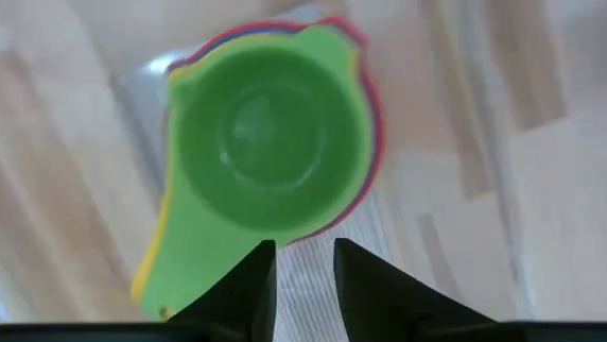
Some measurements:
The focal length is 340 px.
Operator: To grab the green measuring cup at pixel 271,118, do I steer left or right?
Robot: Left
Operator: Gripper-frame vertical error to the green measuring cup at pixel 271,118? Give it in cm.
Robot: 3.7 cm up
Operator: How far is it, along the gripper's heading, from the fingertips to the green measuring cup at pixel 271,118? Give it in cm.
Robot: Around 4.8 cm
